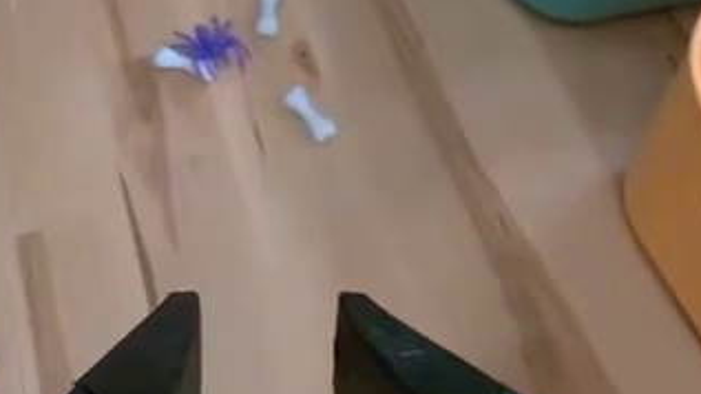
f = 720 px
### Find the depth of the spot at (102, 310). (Unit: mm) No need to be exact. Spell it out.
two hundred forty-six millimetres

### From the spot at (419, 76), how far is the spot at (253, 12) (mm)? No need to be exact. Spell it out.
seventy-three millimetres

### What's the distance from my viewpoint to the spot at (385, 339) (mm)? No need to be exact. Spell it out.
ninety-one millimetres

### what is distance of the spot at (253, 12) to the camera
(Unit: mm) No need to be exact. Spell it out.
three hundred two millimetres

